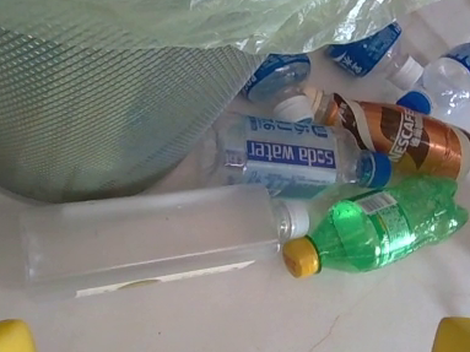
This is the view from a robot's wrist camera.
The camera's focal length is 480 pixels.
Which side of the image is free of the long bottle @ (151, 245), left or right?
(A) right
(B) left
(A) right

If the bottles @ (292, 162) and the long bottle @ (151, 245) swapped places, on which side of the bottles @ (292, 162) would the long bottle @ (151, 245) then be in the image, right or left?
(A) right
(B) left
(A) right

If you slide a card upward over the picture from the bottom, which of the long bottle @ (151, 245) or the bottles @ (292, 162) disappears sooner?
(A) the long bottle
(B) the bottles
(A) the long bottle

